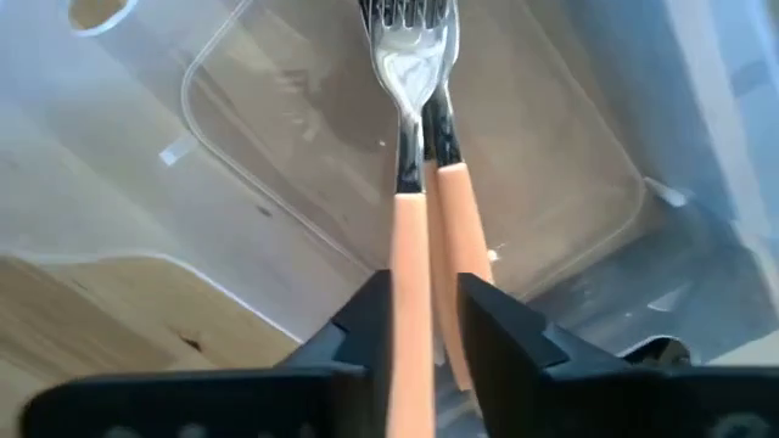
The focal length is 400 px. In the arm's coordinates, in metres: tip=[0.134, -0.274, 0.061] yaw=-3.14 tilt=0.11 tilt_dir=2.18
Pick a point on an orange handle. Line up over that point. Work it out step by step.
Orange handle: at (412, 351)
Spot straight below the gripper: (434, 286)
Error right in the image ≈ -0.007 m
Error up in the image ≈ -0.015 m
Image right, in the arm's axes = (cos(yaw), sin(yaw)) = (cos(-3.14), sin(-3.14)) = (-1.000, -0.002)
Image up, in the arm's axes = (-sin(yaw), cos(yaw)) = (0.002, -1.000)
Move = error right * image right + error up * image up = -0.007 * (-1.000, -0.002) + (-0.015) * (0.002, -1.000) = (0.007, 0.015) m
New position = tip + move = (0.134, -0.274) + (0.007, 0.015) = (0.141, -0.259) m
Length of the move = sqrt(0.007^2 + 0.015^2) = 0.017 m
Lined up before moving (within 0.02 m)? 0.017 < 0.02, so yes
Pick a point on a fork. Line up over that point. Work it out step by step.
Fork: at (407, 26)
Spot straight below the gripper: (434, 286)
Error right in the image ≈ -0.006 m
Error up in the image ≈ 0.065 m
Image right, in the arm's axes = (cos(yaw), sin(yaw)) = (cos(-3.14), sin(-3.14)) = (-1.000, -0.002)
Image up, in the arm's axes = (-sin(yaw), cos(yaw)) = (0.002, -1.000)
Move = error right * image right + error up * image up = -0.006 * (-1.000, -0.002) + 0.065 * (0.002, -1.000) = (0.006, -0.065) m
New position = tip + move = (0.134, -0.274) + (0.006, -0.065) = (0.140, -0.339) m
Length of the move = sqrt(0.006^2 + (-0.065)^2) = 0.065 m
Lined up before moving (within 0.02 m)? 0.065 >= 0.02, so no
